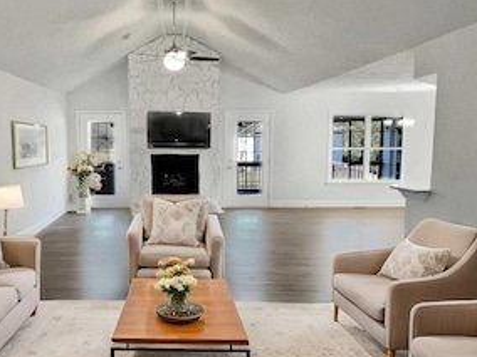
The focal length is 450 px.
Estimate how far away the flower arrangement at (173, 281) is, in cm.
293.7
